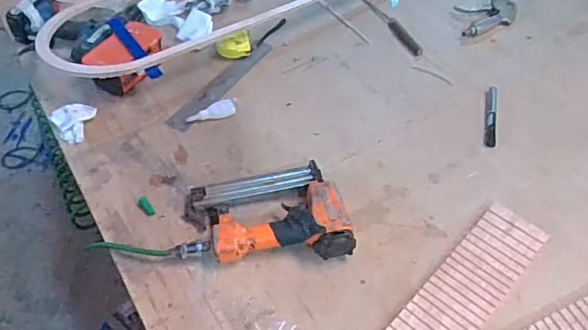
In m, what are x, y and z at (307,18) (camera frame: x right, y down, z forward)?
(0.027, -0.309, 1.094)

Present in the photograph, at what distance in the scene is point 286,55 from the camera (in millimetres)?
1024

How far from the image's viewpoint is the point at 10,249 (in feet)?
5.338

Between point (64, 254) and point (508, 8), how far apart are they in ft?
4.597

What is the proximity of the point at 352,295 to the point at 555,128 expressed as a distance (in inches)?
18.66

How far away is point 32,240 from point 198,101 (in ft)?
3.354

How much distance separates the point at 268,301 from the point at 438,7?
75.2cm

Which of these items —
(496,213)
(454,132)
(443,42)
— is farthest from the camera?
(443,42)

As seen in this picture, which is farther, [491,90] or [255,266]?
[491,90]

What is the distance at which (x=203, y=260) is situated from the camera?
749 mm

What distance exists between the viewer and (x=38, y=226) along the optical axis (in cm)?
167.7

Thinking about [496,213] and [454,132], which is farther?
[454,132]

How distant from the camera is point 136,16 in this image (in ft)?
3.517

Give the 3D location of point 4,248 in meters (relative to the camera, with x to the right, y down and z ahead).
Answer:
(-0.907, 0.264, 1.634)

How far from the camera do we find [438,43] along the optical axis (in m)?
1.044

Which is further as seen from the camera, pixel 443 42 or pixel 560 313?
pixel 443 42

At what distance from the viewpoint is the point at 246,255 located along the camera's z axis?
29.56 inches

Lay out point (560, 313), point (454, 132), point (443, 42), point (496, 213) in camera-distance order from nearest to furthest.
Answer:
point (560, 313), point (496, 213), point (454, 132), point (443, 42)

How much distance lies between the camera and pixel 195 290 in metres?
0.719

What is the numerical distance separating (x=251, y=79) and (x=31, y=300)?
1033 mm

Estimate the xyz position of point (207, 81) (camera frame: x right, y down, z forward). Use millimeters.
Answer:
(-162, -158, 975)

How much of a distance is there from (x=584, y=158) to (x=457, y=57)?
305mm

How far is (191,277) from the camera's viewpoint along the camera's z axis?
731 millimetres
